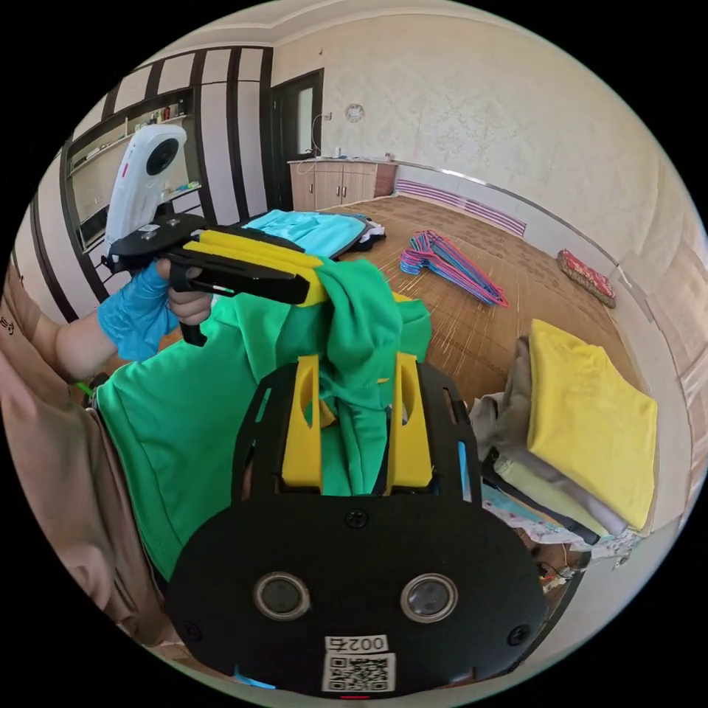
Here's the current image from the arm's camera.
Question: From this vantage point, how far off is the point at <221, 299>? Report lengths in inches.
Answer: ~17.8 in

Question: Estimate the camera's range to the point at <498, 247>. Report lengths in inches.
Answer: ~41.7 in

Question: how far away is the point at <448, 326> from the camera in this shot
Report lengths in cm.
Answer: ~50.4 cm

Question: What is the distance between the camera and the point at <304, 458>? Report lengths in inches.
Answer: ~2.6 in

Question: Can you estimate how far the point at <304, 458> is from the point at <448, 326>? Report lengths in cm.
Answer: ~52.2 cm

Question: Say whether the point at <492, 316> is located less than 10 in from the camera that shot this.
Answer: No

